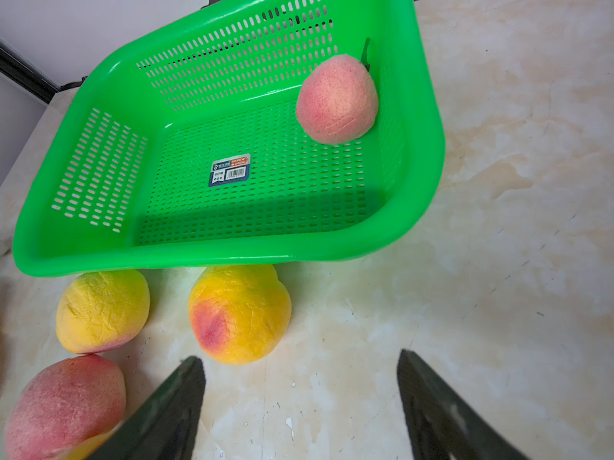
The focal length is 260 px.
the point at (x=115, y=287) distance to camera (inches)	9
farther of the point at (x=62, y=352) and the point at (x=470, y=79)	point at (x=62, y=352)
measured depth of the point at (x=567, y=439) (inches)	6
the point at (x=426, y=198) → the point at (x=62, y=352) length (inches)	16
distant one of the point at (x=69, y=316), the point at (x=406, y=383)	point at (x=69, y=316)
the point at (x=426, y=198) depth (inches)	5
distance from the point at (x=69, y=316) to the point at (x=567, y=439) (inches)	14
